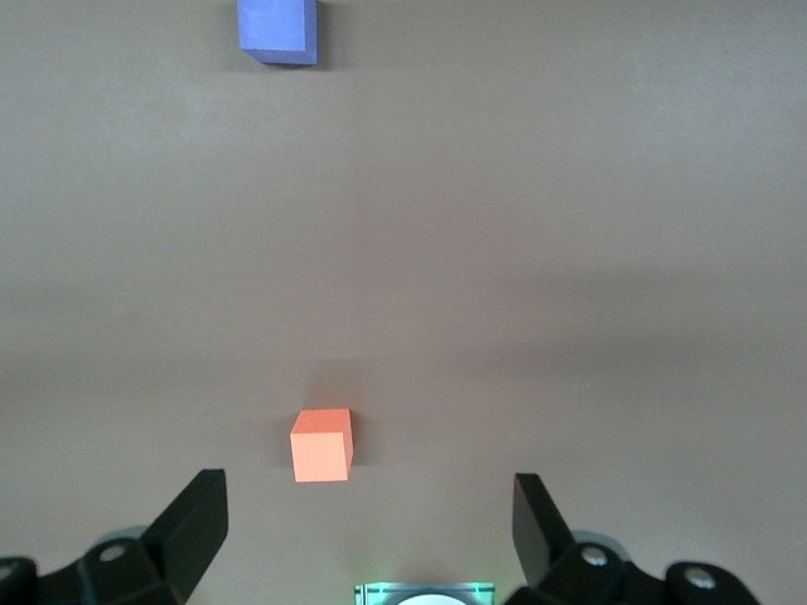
Would the orange block seen at (320, 434) make it through a 1 in-wide passage? (yes/no)

no

Which one's nearer, the blue block seen at (275, 28) or the orange block seen at (320, 434)?

blue block

